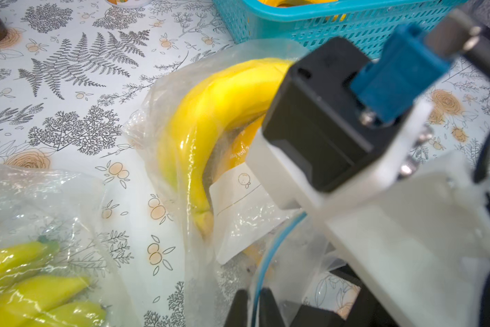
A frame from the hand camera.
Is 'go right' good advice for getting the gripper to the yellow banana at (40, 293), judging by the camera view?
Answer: no
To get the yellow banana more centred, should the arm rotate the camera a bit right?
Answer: no
